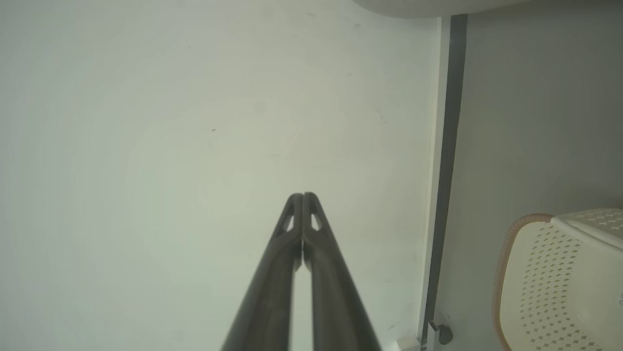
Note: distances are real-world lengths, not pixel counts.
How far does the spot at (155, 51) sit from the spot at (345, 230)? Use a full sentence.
Going straight from the spot at (345, 230) to the spot at (155, 51) covers 22.1 in.
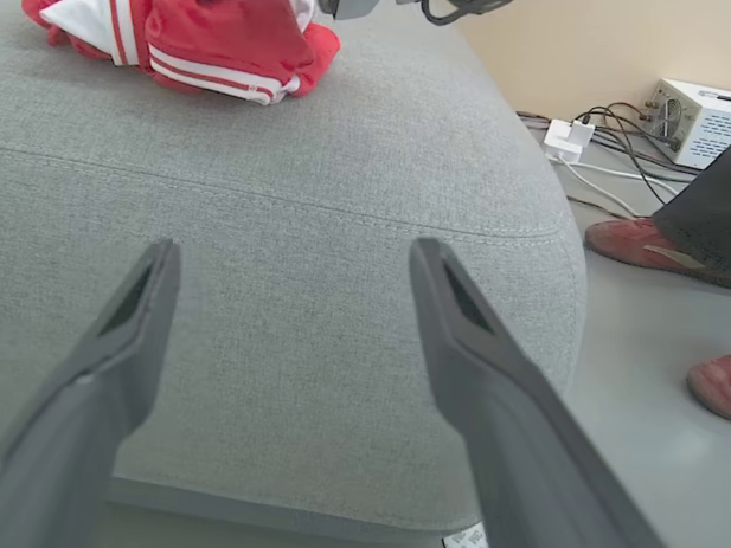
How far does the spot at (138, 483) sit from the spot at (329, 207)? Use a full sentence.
Going straight from the spot at (329, 207) to the spot at (138, 483) covers 9.2 in.
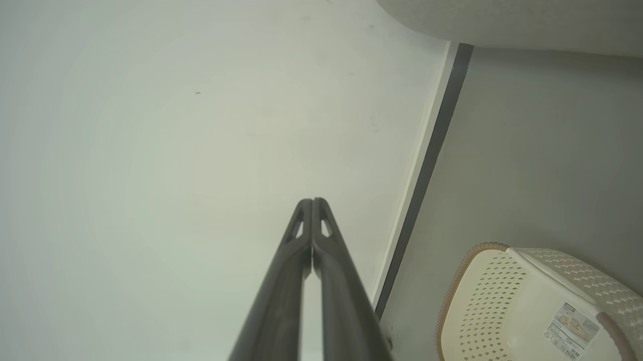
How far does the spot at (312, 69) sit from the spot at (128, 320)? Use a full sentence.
Going straight from the spot at (128, 320) to the spot at (312, 69) covers 30.6 in.
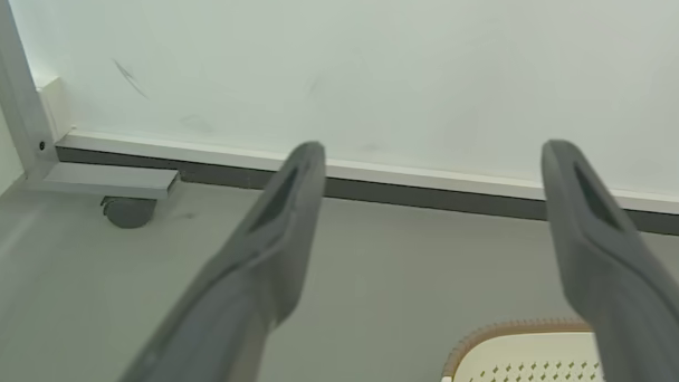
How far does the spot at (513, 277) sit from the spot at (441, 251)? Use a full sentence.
Going straight from the spot at (441, 251) to the spot at (513, 277) covers 3.9 in.
